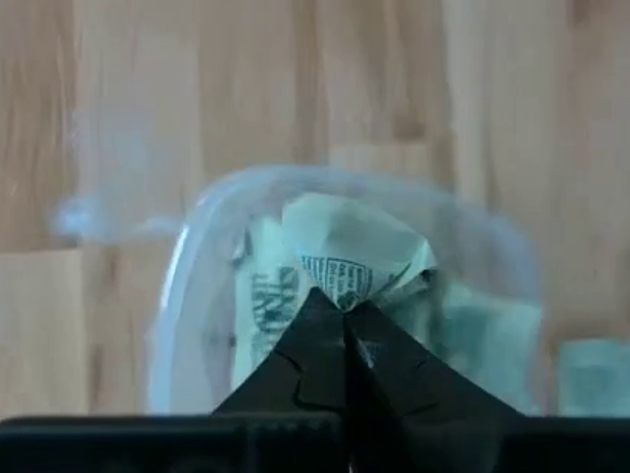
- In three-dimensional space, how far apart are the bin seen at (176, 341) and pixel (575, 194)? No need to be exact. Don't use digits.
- Six inches.
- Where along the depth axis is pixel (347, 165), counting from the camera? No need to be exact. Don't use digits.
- Seven inches.
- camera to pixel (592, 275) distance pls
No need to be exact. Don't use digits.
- Seven inches.
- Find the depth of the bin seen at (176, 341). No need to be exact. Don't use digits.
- Seven inches.
